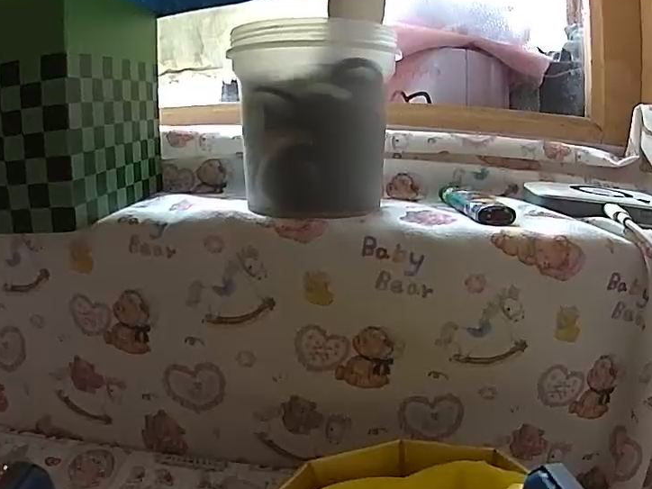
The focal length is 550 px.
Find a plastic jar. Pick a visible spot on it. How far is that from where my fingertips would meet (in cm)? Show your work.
Where the fingertips would meet: pixel (294, 459), depth: about 12.9 cm
Plastic jar: pixel (311, 79), depth: about 26.2 cm
Forward = object depth - fingertip depth = 26.2 - 12.9 = 13.3 cm
Right of the fingertips: about 0.9 cm
Down from the fingertips: about -15.1 cm
Distance = sqrt(forward^2 + right^2 + down^2) = sqrt(13.3^2 + 0.9^2 + (-15.1)^2) = 20.1 cm
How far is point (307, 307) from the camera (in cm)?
28.3
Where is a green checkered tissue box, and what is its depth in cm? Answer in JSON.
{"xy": [11, 112], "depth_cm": 24.6}
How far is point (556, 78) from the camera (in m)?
0.411
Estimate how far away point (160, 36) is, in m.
0.345
